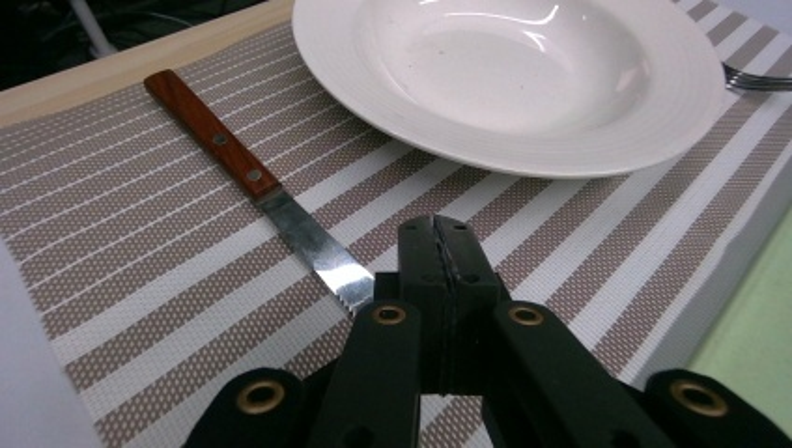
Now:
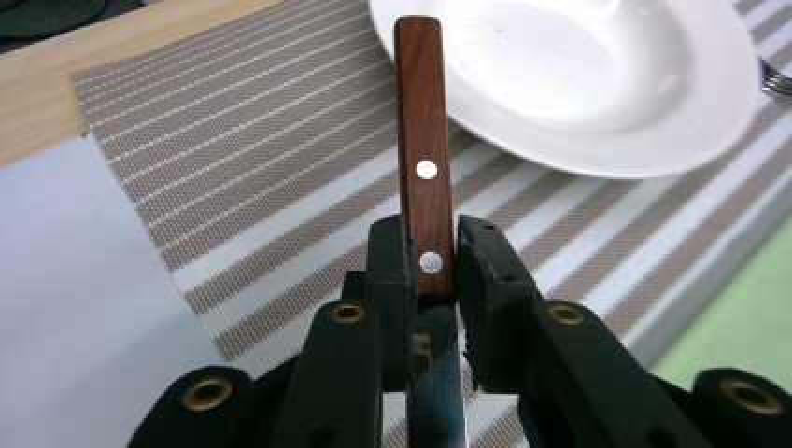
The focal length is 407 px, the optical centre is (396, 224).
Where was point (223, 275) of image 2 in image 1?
[122, 337]
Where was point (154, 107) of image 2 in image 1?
[62, 157]
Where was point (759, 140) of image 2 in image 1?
[736, 135]
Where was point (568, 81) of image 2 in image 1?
[521, 93]
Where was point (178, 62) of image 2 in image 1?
[100, 112]
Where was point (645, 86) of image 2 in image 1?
[603, 89]
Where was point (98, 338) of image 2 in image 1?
out of view
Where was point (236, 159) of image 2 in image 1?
[151, 203]
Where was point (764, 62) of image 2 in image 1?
[725, 64]
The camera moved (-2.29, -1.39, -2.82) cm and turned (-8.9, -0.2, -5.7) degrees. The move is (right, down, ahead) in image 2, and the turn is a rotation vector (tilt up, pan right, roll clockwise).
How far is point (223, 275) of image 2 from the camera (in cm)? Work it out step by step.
Match in image 1: (122, 337)
Lens distortion: small
Corrected for the turn = (122, 337) rotated by (8.9, 0.2, 5.7) degrees = (124, 245)
Disparity in x = 124 - 223 = -99 px
Pixels from centre = 124 - 396 = -272 px
Depth = (focal length × move right - pixels from centre × move ahead) / disparity = (407 × (-2.29) - (-272) × (-2.82)) / (-99) = (-932.03 - 767.04) / (-99) = -1699.07 / (-99) = 17.2 cm
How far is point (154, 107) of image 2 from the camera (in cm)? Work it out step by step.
Match in image 1: (62, 157)
Lens distortion: small
Corrected for the turn = (62, 157) rotated by (8.9, 0.2, 5.7) degrees = (61, 55)
Disparity in x = 61 - 154 = -93 px
Pixels from centre = 61 - 396 = -335 px
Depth = (focal length × move right - pixels from centre × move ahead) / disparity = (407 × (-2.29) - (-335) × (-2.82)) / (-93) = (-932.03 - 944.7) / (-93) = -1876.73 / (-93) = 20.2 cm
